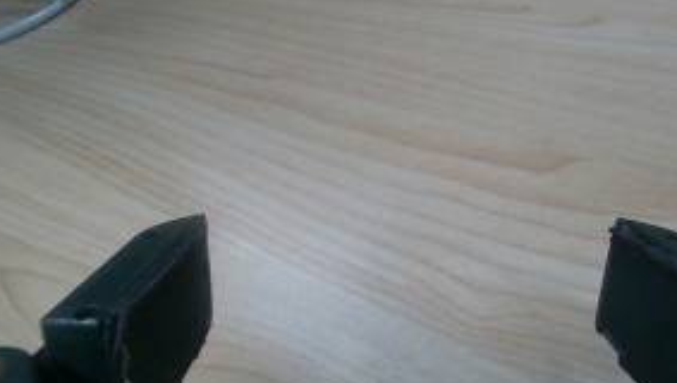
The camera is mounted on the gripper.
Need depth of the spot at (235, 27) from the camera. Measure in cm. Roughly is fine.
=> The depth is 28 cm.
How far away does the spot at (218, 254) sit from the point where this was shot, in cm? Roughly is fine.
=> 17 cm from the camera.
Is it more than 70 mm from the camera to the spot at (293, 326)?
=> yep
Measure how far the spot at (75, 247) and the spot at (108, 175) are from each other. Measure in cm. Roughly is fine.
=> It comes to 4 cm.
